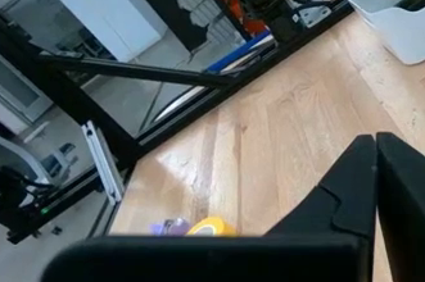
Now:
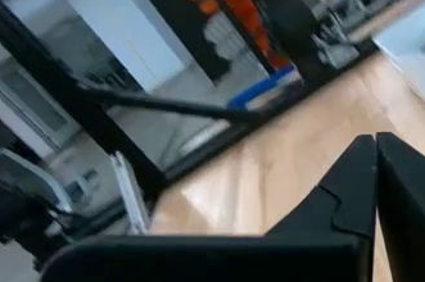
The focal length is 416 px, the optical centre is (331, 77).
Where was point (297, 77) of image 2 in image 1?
[271, 40]
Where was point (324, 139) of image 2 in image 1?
[298, 99]
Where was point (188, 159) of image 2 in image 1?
[162, 126]
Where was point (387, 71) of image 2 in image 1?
[360, 30]
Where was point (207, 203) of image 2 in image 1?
[182, 168]
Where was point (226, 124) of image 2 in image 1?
[202, 90]
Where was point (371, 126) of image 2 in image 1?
[345, 85]
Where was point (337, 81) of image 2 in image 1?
[312, 43]
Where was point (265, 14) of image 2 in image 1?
out of view
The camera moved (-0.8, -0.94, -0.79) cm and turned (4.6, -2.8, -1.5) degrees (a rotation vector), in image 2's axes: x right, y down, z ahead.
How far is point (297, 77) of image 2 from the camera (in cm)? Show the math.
In image 1: (271, 40)
Lens distortion: small
Without the rotation = (271, 40) rotated by (-4.6, 2.8, 1.5) degrees = (292, 72)
Parallax in x = 292 - 297 = -5 px, too small to triangulate
Depth by eye ≈ 81.3 cm
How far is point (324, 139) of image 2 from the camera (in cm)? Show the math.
In image 1: (298, 99)
Lens distortion: small
Without the rotation = (298, 99) rotated by (-4.6, 2.8, 1.5) degrees = (317, 132)
Parallax in x = 317 - 324 = -7 px, too small to triangulate
Depth by eye ≈ 58.3 cm
